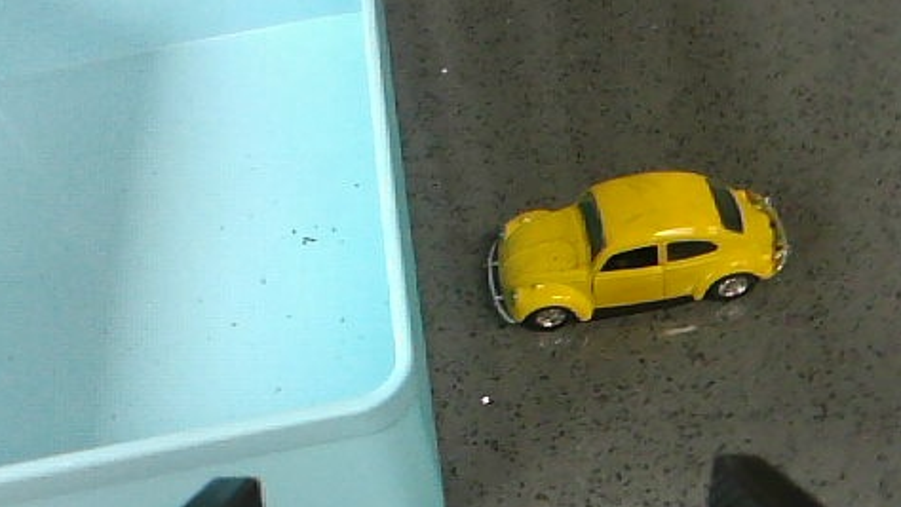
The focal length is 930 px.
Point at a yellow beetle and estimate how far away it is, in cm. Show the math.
Pixel: (651, 236)
Opposite edges: (486, 270), (779, 220)
Size in pixels = sqrt((779 - 486)^2 + (270 - 220)^2) = 297 px
Actual size: about 11.3 cm
Depth = focal length * actual size / size in pixels = 930 * 11.3 / 297 = 35.4 cm
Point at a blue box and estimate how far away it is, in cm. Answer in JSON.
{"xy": [160, 291], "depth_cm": 38.7}
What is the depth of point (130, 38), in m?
0.49
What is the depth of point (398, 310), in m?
0.24
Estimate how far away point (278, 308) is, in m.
0.37
